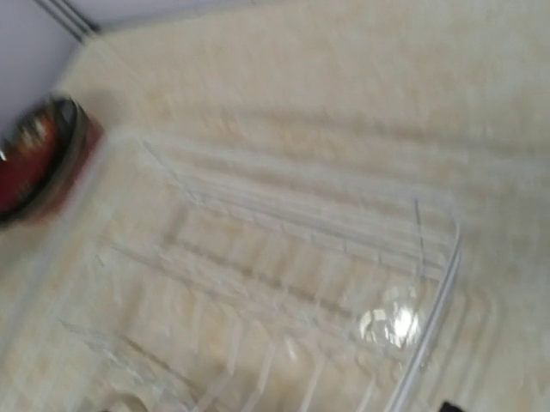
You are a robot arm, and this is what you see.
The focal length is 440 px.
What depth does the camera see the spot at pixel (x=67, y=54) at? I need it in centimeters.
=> The spot at pixel (x=67, y=54) sits 81.1 centimetres from the camera.
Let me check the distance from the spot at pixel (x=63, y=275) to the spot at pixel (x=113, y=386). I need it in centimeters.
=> Measured in 3D, the distance from the spot at pixel (x=63, y=275) to the spot at pixel (x=113, y=386) is 17.2 centimetres.
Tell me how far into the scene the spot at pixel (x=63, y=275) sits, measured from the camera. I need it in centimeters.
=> The scene depth at the spot at pixel (x=63, y=275) is 50.4 centimetres.
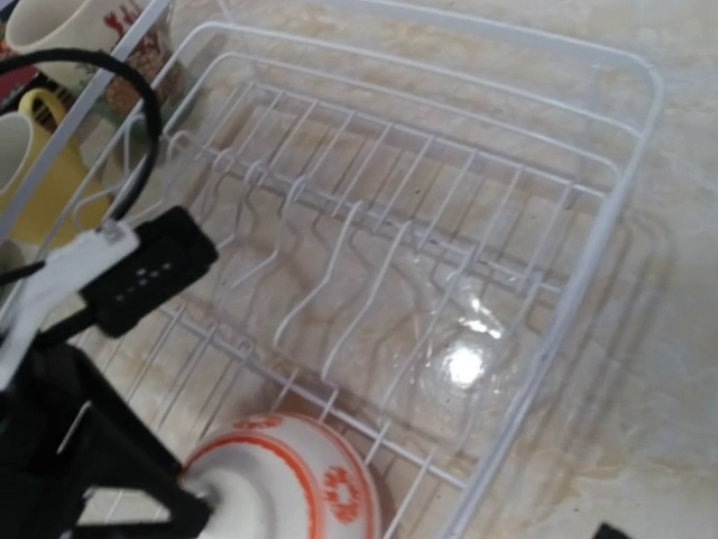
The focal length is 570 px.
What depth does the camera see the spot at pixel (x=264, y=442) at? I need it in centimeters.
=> The spot at pixel (x=264, y=442) sits 25.7 centimetres from the camera.
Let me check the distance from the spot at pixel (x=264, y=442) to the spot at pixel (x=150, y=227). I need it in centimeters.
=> Measured in 3D, the distance from the spot at pixel (x=264, y=442) to the spot at pixel (x=150, y=227) is 11.5 centimetres.
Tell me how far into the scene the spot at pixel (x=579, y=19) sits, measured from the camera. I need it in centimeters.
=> The scene depth at the spot at pixel (x=579, y=19) is 37.0 centimetres.
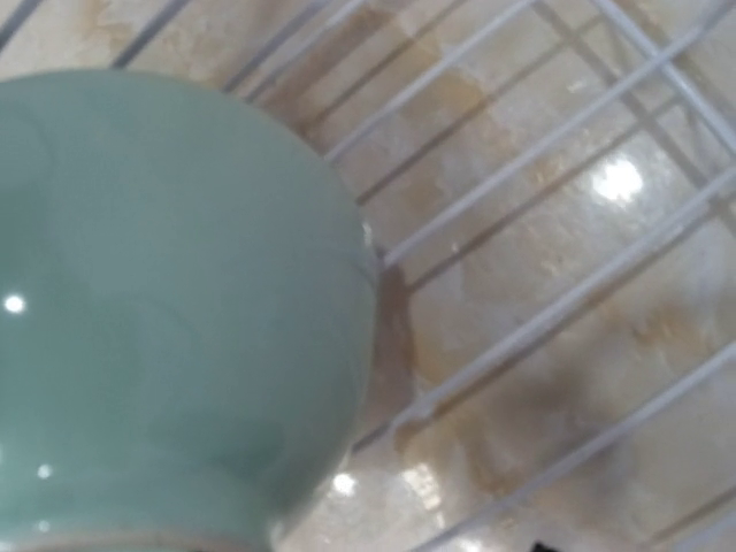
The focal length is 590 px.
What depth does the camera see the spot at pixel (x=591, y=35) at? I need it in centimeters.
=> The spot at pixel (x=591, y=35) sits 14.5 centimetres from the camera.
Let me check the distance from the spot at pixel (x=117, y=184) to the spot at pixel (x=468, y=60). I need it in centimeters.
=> Measured in 3D, the distance from the spot at pixel (x=117, y=184) to the spot at pixel (x=468, y=60) is 11.1 centimetres.
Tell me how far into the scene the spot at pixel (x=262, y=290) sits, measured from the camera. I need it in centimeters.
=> The scene depth at the spot at pixel (x=262, y=290) is 8.6 centimetres.
